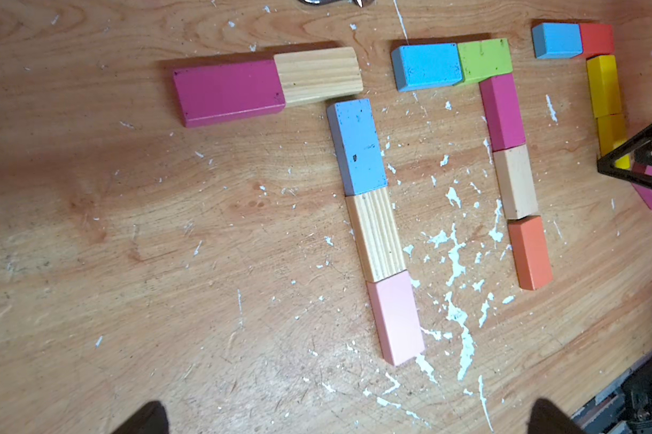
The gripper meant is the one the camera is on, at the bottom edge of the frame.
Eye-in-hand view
Question: So is the blue block seen at <350, 120> closer to the fingertips, or the yellow block seen at <604, 82>?
Answer: blue block

Question: in gripper frame, up/down to the magenta block seen at <230, 91>? Use inches. A rough figure will do. Number only. Positive means up.
Answer: 2

Question: What's the approach-axis offset to the magenta block seen at <230, 91> from the fingertips? Use inches. A rough figure will do. Number only.
Answer: 6

Question: Left or right: where is the magenta block seen at <230, 91> relative to the jaws?
Answer: left

